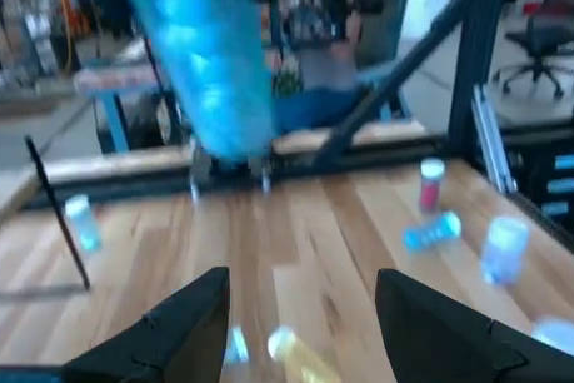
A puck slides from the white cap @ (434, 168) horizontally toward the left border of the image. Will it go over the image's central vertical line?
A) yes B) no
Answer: A
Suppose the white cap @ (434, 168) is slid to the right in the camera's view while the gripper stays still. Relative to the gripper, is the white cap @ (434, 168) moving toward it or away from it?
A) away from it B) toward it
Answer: A
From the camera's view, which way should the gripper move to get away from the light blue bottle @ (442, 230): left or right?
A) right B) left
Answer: B
